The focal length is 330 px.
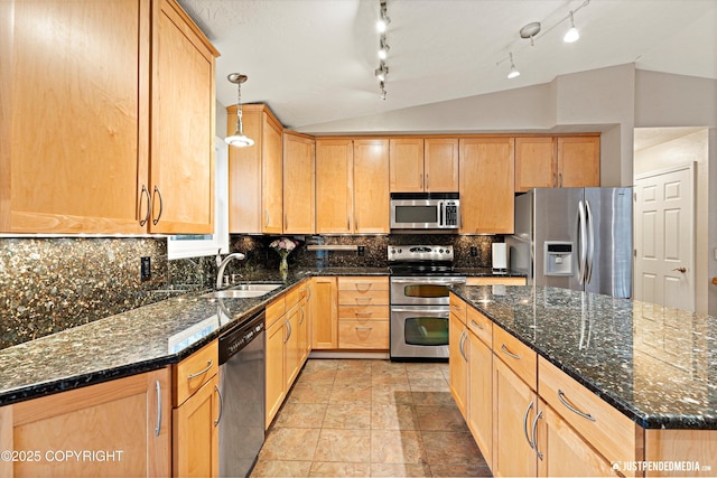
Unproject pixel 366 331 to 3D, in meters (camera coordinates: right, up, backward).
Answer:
(0.09, -0.96, -3.39)

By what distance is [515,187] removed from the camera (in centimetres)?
357

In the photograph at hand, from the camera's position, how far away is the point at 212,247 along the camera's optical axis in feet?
8.82

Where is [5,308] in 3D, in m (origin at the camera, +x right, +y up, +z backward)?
(-1.14, -0.22, -1.06)

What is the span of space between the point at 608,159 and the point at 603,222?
2.51 ft

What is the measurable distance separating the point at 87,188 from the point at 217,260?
4.50 ft

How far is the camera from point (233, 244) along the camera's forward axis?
307cm

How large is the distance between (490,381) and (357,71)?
2.28 m

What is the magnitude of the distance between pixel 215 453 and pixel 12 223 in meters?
1.05

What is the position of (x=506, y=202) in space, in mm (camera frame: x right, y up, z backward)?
(1619, 403, -3566)

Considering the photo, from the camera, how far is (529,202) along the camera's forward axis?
3.23 m

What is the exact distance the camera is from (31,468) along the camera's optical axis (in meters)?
0.81

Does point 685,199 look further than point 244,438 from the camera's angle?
Yes

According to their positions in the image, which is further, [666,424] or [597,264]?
[597,264]

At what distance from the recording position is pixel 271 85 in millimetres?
2588

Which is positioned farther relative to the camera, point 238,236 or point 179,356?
point 238,236

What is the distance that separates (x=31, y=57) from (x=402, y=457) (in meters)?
2.31

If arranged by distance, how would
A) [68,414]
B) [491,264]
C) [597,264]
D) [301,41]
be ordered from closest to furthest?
[68,414]
[301,41]
[597,264]
[491,264]

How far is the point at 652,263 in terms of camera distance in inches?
157

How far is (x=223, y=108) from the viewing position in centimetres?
280

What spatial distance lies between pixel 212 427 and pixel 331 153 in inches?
115

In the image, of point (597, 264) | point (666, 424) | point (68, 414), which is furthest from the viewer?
point (597, 264)

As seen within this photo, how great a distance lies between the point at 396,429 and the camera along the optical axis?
215 cm
